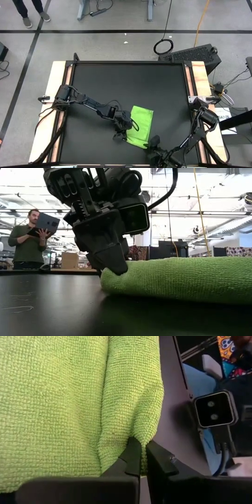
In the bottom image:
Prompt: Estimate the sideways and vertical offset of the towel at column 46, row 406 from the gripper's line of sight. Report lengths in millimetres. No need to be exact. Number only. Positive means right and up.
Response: (-60, 32)

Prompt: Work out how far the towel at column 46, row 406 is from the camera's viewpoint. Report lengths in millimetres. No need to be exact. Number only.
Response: 93

